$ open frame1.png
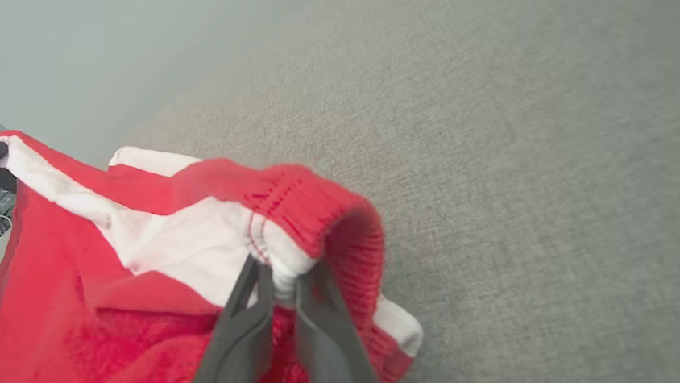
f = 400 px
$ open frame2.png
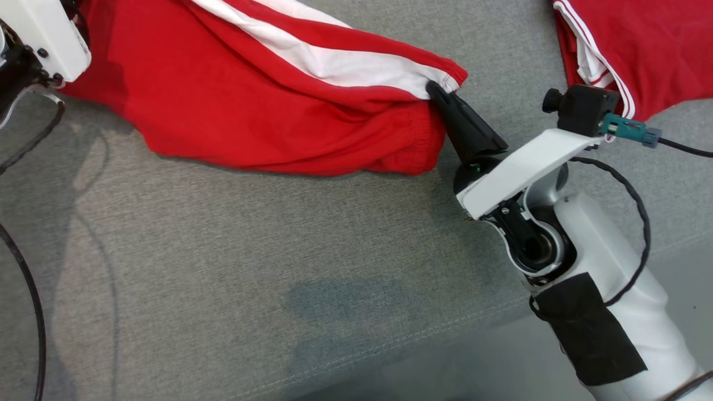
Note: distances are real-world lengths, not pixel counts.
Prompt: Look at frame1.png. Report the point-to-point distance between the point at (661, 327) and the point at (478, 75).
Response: 10.6 centimeters or so.

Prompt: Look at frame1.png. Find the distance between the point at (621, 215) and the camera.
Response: It's 11.4 centimeters away.

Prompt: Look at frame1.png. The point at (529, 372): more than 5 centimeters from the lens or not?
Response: Yes

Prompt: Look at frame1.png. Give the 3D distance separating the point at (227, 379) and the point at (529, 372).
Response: It's about 7.9 centimeters.

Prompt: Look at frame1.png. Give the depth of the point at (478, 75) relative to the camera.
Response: Close to 16.8 centimeters.

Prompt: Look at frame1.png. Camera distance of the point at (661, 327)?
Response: Somewhere near 9.7 centimeters.

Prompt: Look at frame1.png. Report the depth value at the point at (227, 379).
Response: Looks like 6.2 centimeters.

